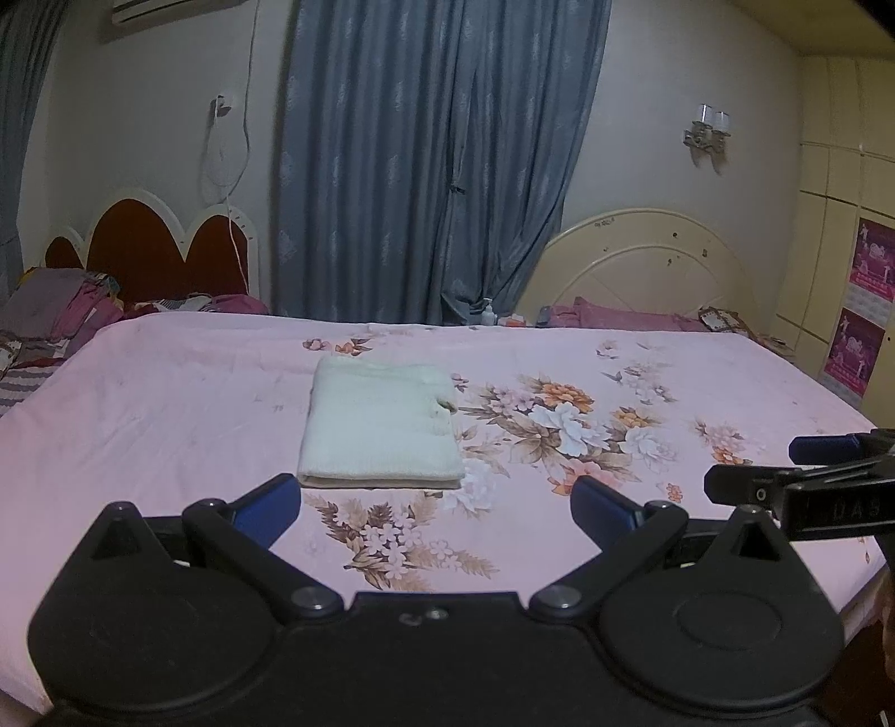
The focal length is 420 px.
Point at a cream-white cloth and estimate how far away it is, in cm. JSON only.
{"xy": [381, 423], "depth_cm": 49.0}
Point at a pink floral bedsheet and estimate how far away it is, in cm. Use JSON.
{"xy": [168, 403], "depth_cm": 49.9}
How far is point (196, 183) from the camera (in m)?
1.52
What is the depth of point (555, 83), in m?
1.50
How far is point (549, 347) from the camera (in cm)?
83.4
